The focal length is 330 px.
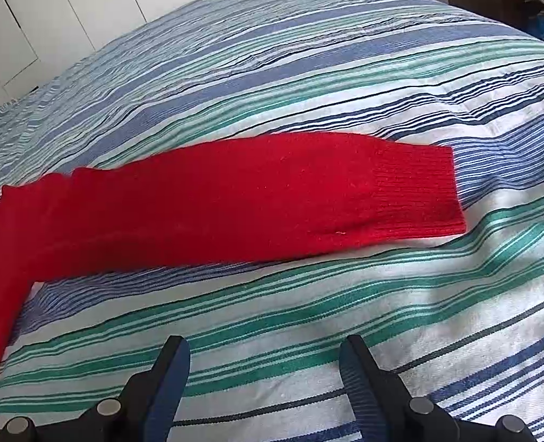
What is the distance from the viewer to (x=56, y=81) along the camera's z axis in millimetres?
1093

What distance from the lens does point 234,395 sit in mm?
122

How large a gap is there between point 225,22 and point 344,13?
29.1cm

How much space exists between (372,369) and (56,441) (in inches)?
3.57

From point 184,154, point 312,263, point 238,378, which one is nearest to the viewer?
point 238,378

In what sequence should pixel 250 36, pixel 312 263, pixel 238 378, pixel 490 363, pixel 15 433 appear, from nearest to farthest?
1. pixel 15 433
2. pixel 490 363
3. pixel 238 378
4. pixel 312 263
5. pixel 250 36

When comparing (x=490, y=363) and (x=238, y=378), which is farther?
(x=238, y=378)

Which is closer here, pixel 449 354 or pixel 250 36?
pixel 449 354

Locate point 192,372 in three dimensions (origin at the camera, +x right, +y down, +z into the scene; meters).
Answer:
(-0.036, 0.068, 0.135)

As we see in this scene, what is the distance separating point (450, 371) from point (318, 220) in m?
0.104

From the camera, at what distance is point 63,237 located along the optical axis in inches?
9.24

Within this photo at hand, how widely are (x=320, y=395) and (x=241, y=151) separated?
0.175m

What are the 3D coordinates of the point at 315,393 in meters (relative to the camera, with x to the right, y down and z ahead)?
(0.017, 0.067, 0.115)

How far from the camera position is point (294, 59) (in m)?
0.338

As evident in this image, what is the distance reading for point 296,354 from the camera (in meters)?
0.128

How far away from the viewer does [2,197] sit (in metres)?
0.372

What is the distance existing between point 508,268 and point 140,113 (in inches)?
15.24

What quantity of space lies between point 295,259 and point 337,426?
0.085 m

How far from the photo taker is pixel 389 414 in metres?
0.068

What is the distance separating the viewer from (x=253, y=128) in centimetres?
25.8

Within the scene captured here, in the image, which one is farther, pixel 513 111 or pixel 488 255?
pixel 513 111

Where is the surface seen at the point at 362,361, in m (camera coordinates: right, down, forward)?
(0.028, 0.042, 0.091)

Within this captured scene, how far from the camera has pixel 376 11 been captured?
1.376 feet
